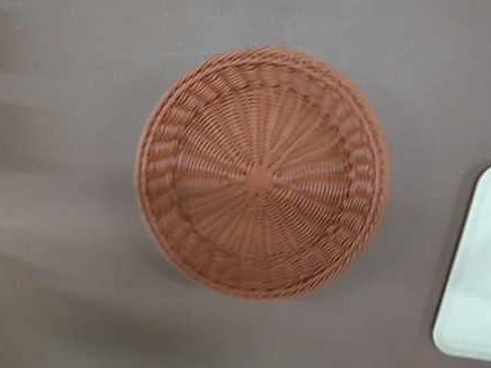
(1) Pushing the tray located at 480,327 from its left side in the image, would it travel toward the edge or the middle of the photo?
Solution: the edge
(2) Facing the same way as the lens, would the tray located at 480,327 be off to your left or right?
Solution: right
